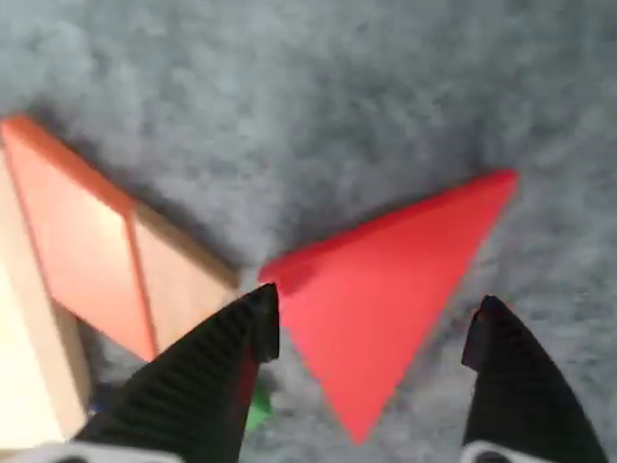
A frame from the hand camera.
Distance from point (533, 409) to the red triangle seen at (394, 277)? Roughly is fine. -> Approx. 0.05 m
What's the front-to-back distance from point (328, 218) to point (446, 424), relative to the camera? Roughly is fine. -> Approx. 0.03 m
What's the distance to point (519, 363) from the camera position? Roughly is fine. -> Approx. 0.10 m
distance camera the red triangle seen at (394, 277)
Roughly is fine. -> Approx. 0.13 m
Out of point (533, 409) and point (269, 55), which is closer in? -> Point (533, 409)
